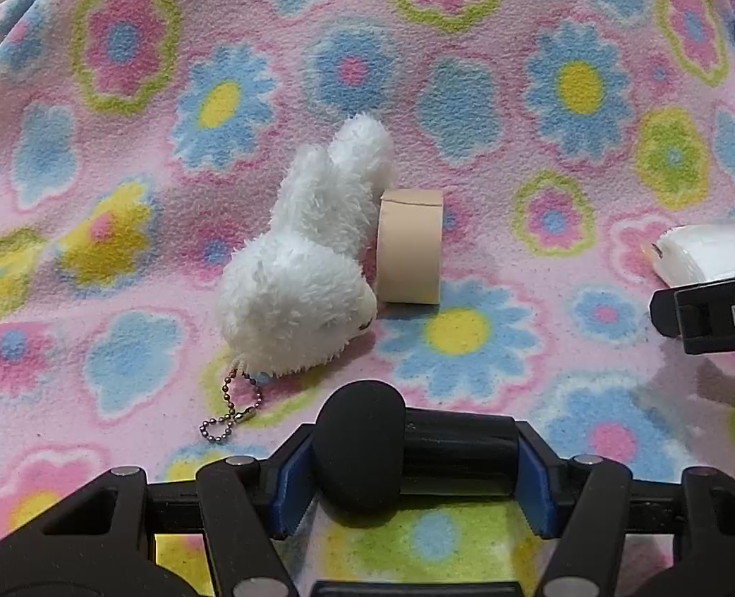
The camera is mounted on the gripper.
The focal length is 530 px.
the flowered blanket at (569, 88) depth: 0.250 m.
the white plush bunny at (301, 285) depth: 0.167 m.
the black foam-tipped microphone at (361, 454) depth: 0.127 m.
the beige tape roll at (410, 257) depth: 0.201 m.
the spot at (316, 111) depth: 0.245 m.
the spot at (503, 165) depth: 0.256 m.
